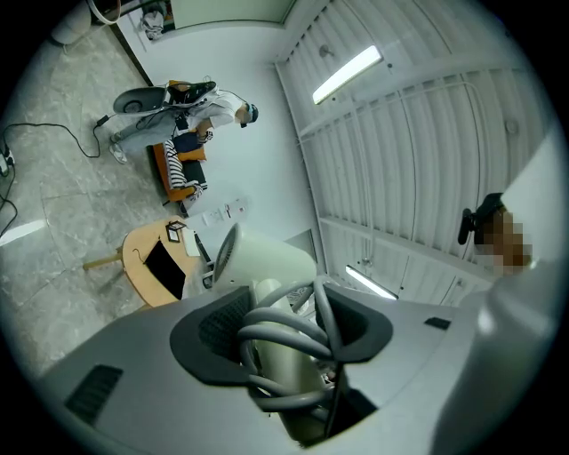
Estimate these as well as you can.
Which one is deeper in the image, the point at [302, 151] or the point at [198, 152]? From the camera's viewpoint, the farther of the point at [198, 152] and the point at [302, 151] is the point at [302, 151].
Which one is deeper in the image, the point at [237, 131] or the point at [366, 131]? From the camera's viewpoint, the farther of the point at [366, 131] and the point at [237, 131] is the point at [237, 131].
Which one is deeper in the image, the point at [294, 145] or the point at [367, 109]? From the camera's viewpoint, the farther of the point at [367, 109] and the point at [294, 145] is the point at [294, 145].
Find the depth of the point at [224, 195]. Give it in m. The estimated depth of the point at [224, 195] from the camera is 2.35 meters.
